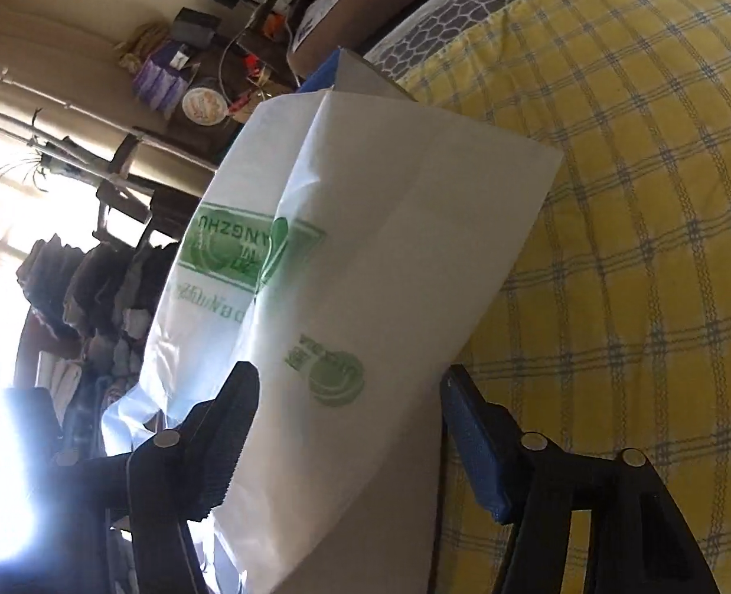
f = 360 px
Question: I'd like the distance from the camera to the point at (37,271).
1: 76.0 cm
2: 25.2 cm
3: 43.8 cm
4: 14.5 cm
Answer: 1

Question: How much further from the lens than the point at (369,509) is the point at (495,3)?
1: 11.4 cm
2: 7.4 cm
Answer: 1

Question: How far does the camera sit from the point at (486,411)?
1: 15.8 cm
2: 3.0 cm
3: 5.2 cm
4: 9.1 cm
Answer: 4

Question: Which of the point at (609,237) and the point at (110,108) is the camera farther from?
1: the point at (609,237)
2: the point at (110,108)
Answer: 2

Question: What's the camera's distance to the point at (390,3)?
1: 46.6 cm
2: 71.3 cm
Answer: 2

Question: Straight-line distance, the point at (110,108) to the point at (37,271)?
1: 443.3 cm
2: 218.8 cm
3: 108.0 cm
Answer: 3

